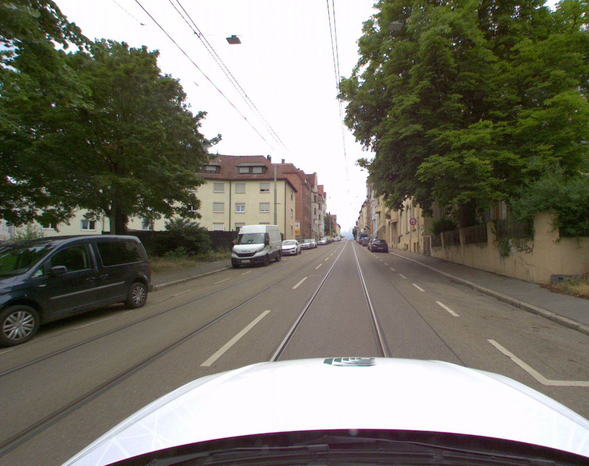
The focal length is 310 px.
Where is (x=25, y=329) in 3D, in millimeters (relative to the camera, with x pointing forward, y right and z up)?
(5772, -4221, -1533)

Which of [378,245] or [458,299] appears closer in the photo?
[458,299]

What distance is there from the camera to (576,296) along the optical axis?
6697mm

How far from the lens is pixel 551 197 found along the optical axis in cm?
834

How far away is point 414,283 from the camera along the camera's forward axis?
33.4 feet

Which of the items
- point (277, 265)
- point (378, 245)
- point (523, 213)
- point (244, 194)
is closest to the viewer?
point (523, 213)

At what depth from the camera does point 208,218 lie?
46.2m

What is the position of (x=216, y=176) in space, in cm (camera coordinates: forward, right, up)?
(4653, -1049, 781)

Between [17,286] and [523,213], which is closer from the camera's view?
[17,286]

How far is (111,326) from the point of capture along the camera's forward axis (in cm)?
623

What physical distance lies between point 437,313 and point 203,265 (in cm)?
1599

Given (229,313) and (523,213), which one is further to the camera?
(523,213)

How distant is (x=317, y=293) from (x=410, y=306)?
9.84ft

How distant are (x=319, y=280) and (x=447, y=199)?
608cm

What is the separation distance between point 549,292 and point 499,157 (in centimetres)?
538

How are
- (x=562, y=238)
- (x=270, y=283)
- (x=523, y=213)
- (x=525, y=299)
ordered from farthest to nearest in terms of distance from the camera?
1. (x=270, y=283)
2. (x=523, y=213)
3. (x=562, y=238)
4. (x=525, y=299)

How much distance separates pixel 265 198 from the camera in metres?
45.9

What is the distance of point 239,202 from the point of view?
153ft

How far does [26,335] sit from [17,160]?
1418cm

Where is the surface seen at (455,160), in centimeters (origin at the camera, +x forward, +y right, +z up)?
(1066, 588, 260)

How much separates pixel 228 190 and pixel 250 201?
136 inches

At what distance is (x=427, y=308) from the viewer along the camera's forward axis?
6.58m

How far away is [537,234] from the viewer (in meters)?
8.52
